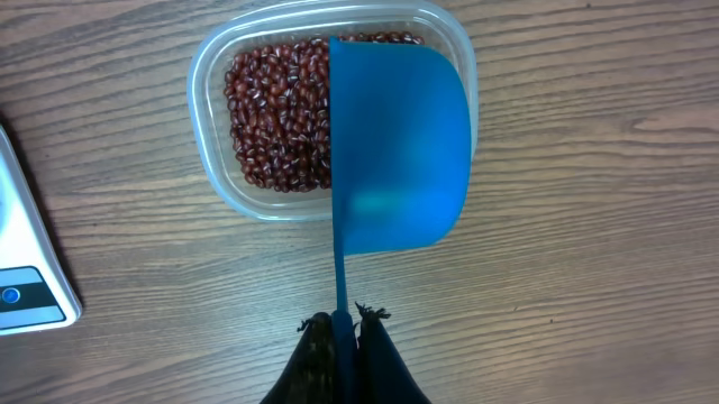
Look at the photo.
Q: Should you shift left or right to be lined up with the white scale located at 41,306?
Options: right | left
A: left
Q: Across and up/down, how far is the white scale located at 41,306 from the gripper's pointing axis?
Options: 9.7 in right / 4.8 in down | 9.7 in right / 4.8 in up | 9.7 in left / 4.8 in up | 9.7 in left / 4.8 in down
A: 9.7 in left / 4.8 in down
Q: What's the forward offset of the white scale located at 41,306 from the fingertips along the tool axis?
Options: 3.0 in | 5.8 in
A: 5.8 in
